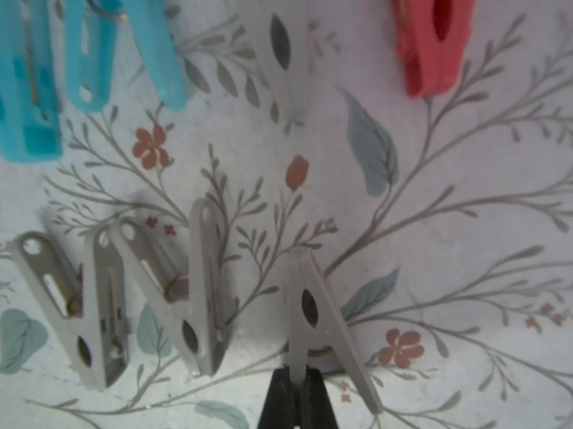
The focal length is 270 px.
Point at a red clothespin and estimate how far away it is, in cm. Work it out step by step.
Position in the image: (433, 22)
Opposite edges: (397, 48), (464, 48)
Size in pixels = 464 − 397 = 67 px
Physical size ≈ 1.6 cm
Distance = focal length × physical size / size in pixels = 270 × 1.6 / 67 = 6.4 cm
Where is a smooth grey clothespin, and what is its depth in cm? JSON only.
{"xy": [181, 295], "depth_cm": 8.9}
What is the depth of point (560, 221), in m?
0.083
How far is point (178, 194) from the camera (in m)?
0.091
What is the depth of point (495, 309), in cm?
9.1
